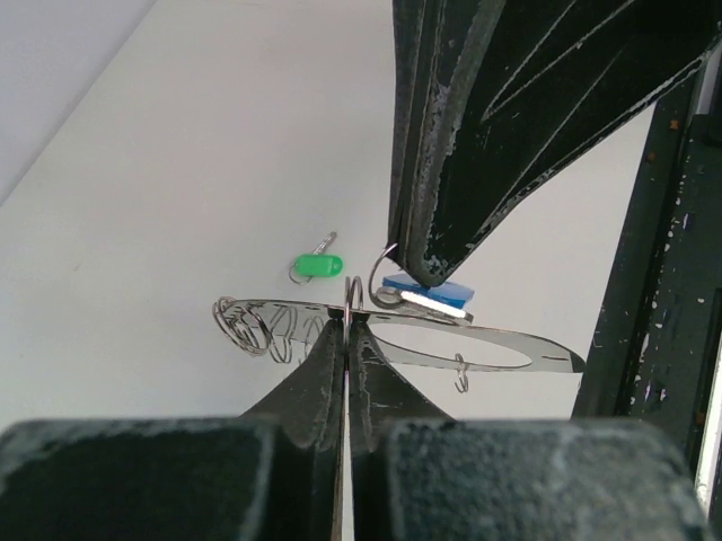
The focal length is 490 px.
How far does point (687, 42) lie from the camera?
3.96 inches

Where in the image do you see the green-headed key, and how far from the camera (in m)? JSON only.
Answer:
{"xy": [316, 266], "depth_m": 0.464}

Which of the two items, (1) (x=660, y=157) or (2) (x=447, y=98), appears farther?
(1) (x=660, y=157)

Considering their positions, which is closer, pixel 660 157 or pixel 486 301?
pixel 486 301

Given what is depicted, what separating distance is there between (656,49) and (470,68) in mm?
49

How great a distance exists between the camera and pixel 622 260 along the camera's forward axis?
16.30 inches

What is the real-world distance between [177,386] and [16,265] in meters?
0.286

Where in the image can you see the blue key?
[428,295]

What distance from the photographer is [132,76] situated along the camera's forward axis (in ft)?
2.192

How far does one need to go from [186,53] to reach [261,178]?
10.57 inches

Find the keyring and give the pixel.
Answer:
(404,351)

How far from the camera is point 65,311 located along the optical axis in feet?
1.701

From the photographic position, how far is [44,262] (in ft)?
1.826

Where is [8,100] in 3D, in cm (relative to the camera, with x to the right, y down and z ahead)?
(-44.3, -21.3, 59.6)

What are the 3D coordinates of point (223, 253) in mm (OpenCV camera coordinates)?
(-144, -18, 504)

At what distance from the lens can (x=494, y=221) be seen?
0.109 meters

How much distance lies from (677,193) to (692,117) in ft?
0.296

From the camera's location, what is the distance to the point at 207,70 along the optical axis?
2.092 ft

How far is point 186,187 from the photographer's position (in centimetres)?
55.6
